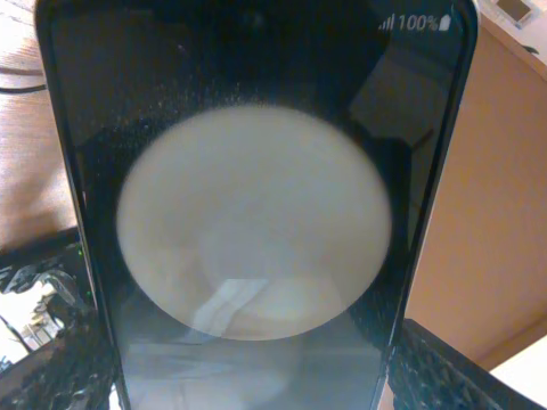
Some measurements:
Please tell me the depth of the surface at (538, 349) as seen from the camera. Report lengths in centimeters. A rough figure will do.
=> 91 cm
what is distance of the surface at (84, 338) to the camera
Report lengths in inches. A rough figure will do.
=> 3 in
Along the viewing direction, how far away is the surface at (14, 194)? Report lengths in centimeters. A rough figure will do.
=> 39 cm
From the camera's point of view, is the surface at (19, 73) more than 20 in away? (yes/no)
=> no
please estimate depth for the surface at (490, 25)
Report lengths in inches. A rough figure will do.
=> 32 in
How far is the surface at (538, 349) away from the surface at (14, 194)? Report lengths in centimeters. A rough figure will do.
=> 111 cm
